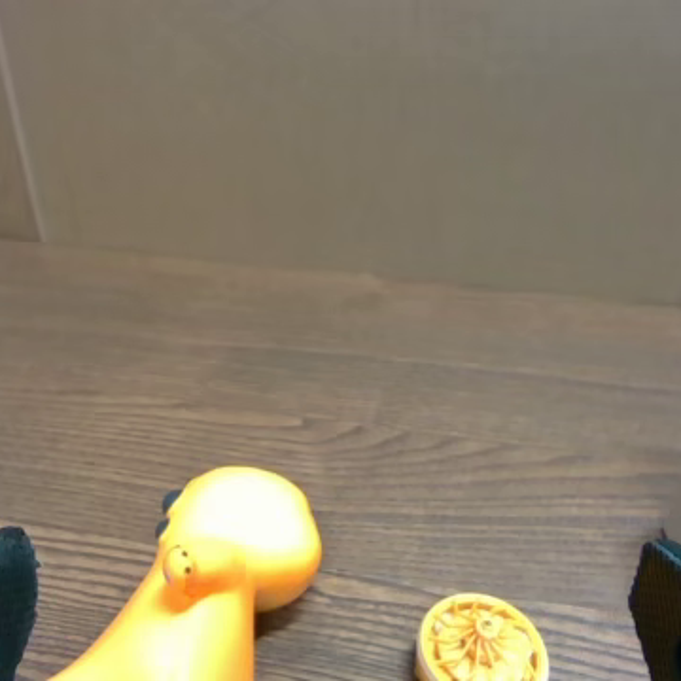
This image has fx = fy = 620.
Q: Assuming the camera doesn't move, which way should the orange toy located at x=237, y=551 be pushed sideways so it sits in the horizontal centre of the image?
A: Right
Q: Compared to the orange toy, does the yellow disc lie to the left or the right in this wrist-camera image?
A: Right
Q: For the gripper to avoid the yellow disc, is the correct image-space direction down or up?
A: Up
